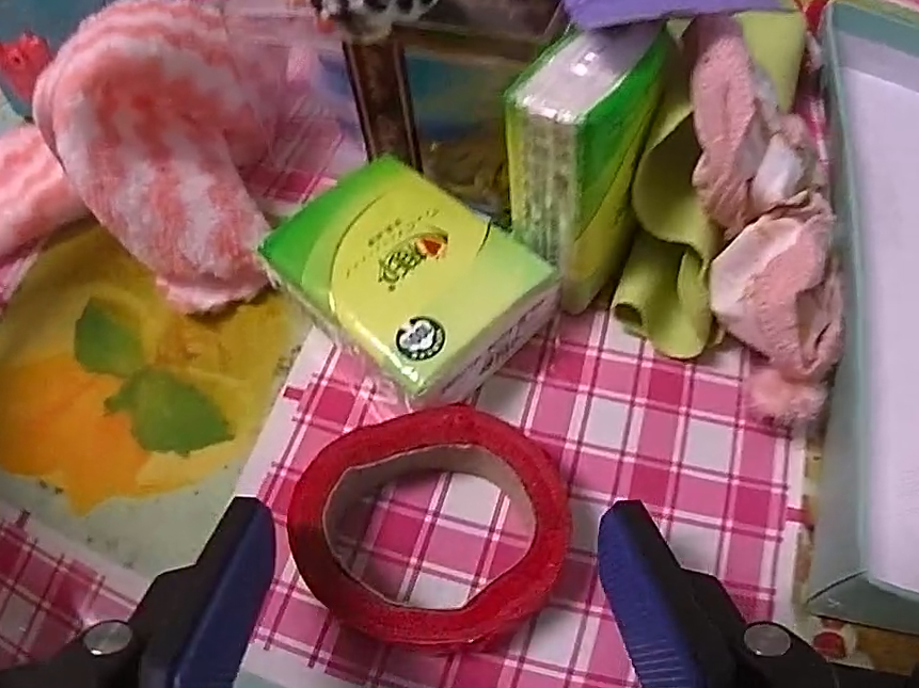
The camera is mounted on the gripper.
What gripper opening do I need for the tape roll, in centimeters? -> Measured across, the tape roll comes to 5.7 centimeters.
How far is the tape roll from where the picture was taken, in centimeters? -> From the viewpoint of this photo, the tape roll is 14.0 centimeters away.
